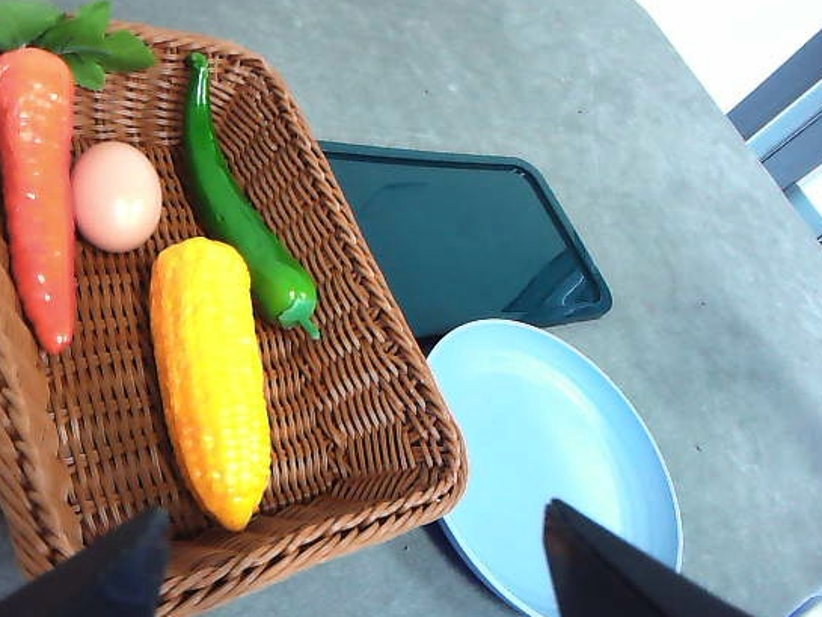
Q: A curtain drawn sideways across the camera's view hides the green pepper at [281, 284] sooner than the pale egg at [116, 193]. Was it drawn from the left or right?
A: Right
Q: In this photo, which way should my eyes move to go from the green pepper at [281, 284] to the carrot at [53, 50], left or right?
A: Left
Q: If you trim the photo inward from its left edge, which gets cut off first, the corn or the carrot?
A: The carrot
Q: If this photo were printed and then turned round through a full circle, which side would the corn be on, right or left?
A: Left
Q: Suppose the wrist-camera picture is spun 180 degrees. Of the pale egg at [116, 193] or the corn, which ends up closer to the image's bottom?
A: The pale egg
